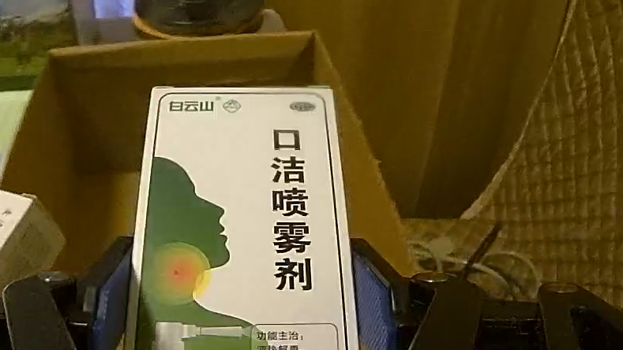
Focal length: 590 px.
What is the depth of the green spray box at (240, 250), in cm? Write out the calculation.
Physical span ≈ 4.8 cm
Opposite edges: (133, 250), (350, 250)
Span in pixels = 350 - 133 = 217 px
Distance = focal length · physical span / span in pixels = 590 · 4.8 / 217 = 13.1 cm
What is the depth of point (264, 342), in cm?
11.5
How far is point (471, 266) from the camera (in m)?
0.76
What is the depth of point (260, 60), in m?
0.46
